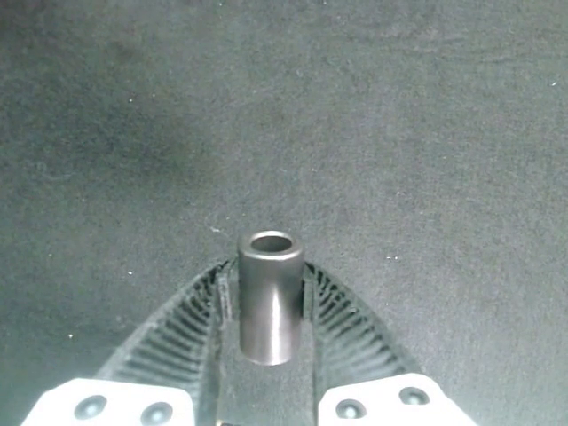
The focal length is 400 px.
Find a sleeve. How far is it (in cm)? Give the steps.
Position in the image: (269, 305)
Opposite edges: (271, 231), (273, 365)
Apparent size = sqrt((273 - 271)**2 + (365 - 231)**2) = 134 px
True size ~ 4.3 cm
Depth = focal length * true size / apparent size = 400 * 4.3 / 134 = 12.8 cm
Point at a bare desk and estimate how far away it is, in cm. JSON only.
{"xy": [417, 125], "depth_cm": 21.1}
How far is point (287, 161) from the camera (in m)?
0.202
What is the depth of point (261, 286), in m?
0.119
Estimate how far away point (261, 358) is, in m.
0.128
